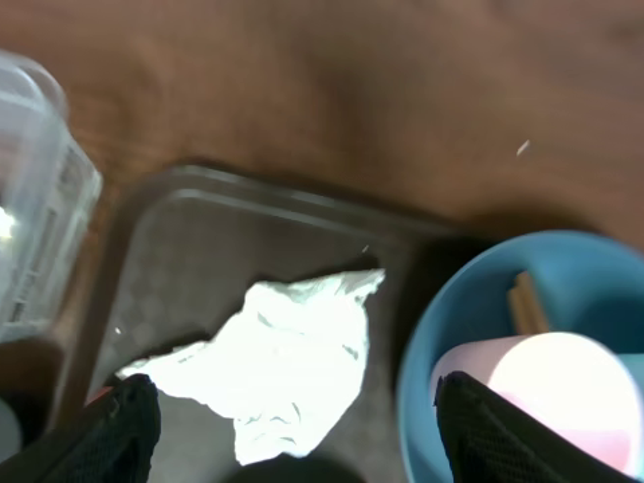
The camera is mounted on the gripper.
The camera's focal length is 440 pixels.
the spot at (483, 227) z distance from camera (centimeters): 30.9
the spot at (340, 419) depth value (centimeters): 26.7
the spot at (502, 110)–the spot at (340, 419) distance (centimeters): 24.7
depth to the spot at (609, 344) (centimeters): 30.0
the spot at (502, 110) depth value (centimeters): 32.9
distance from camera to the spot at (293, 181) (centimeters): 28.8
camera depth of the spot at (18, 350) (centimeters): 23.8
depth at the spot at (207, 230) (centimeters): 26.9
